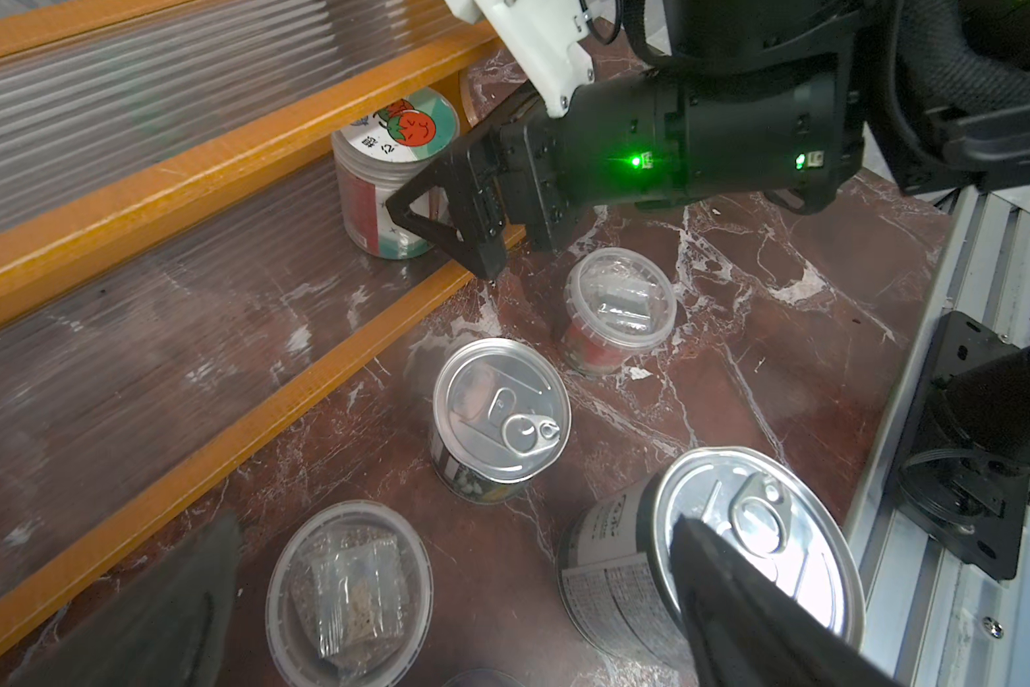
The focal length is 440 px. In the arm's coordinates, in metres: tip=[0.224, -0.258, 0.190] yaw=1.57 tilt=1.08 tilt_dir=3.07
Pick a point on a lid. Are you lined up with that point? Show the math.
Lid: at (400, 128)
Spot straight below the gripper: (418, 583)
Gap right in the picture ~ -0.021 m
Gap up in the picture ~ 0.229 m
Picture right, in the arm's axes = (cos(yaw), sin(yaw)) = (cos(1.57), sin(1.57)) = (0.001, 1.000)
Picture up, in the arm's axes = (-sin(yaw), cos(yaw)) = (-1.000, 0.001)
Move = gap right * picture right + gap up * picture up = -0.021 * (0.001, 1.000) + 0.229 * (-1.000, 0.001) = (-0.229, -0.021) m
Target = tip + move = (0.224, -0.258) + (-0.229, -0.021) = (-0.005, -0.279) m
Length of the move = sqrt((-0.229)**2 + (-0.021)**2) = 0.230 m
Lined up (within 0.02 m)? 0.230 >= 0.02, so no
